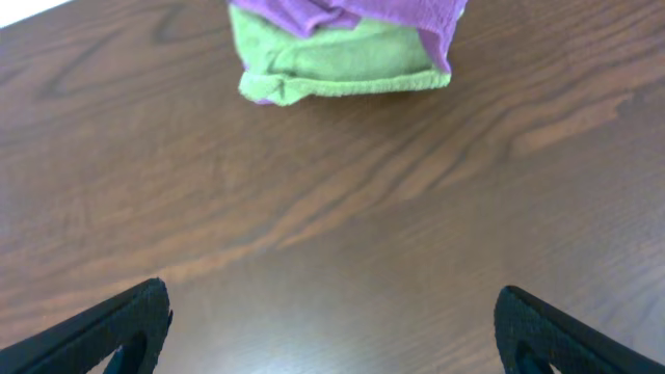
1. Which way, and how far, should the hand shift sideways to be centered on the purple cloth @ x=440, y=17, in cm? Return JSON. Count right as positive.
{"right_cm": 8.6}
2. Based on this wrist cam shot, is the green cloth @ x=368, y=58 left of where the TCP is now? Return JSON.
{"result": false}
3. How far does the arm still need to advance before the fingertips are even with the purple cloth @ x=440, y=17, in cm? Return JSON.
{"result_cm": 22.5}
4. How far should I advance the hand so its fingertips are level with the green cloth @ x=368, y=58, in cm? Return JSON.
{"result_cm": 22.4}
